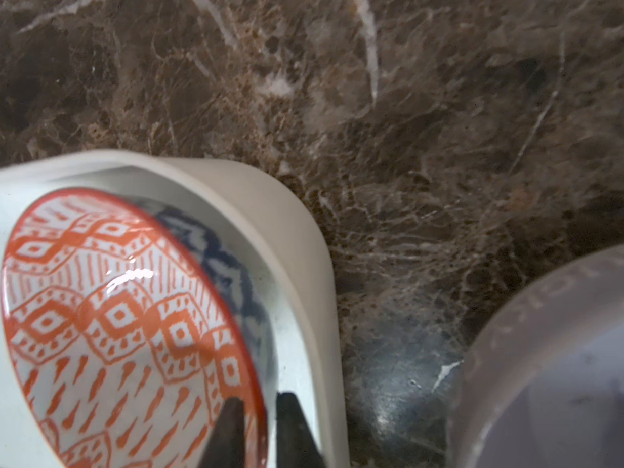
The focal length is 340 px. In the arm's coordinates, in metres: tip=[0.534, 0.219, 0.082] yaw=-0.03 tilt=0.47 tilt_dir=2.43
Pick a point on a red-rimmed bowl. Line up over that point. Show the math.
Red-rimmed bowl: pixel (131, 359)
Where the gripper would land: (258, 413)
Error right in the picture ≈ -0.070 m
Error up in the picture ≈ -0.016 m (as if seen from straight overhead; perspective puts the point's pixel above the landing spot)
Picture right, in the arm's axes = (cos(yaw), sin(yaw)) = (cos(-0.03), sin(-0.03)) = (1.000, -0.030)
Picture up, in the arm's axes = (-sin(yaw), cos(yaw)) = (0.030, 1.000)
Move = error right * picture right + error up * picture up = -0.070 * (1.000, -0.030) + (-0.016) * (0.030, 1.000) = (-0.070, -0.014) m
New position = tip + move = (0.534, 0.219) + (-0.070, -0.014) = (0.464, 0.205) m
Length of the move = sqrt((-0.070)^2 + (-0.014)^2) = 0.071 m
Lined up before the move (within 0.02 m)? 0.071 >= 0.02, so no
